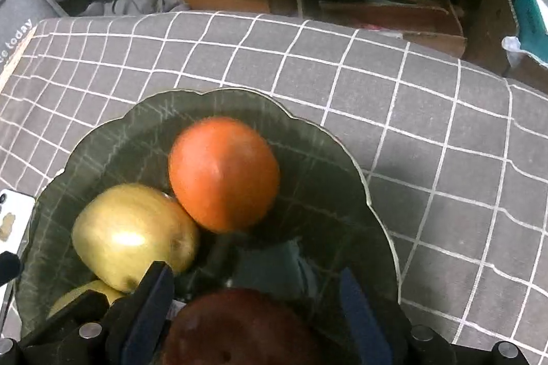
How wide is the orange seen at x=223, y=173 from the gripper's point of view?
0.056 meters
Work out whether the red apple seen at x=237, y=356 or the orange seen at x=223, y=173 is the more distant one.
The orange
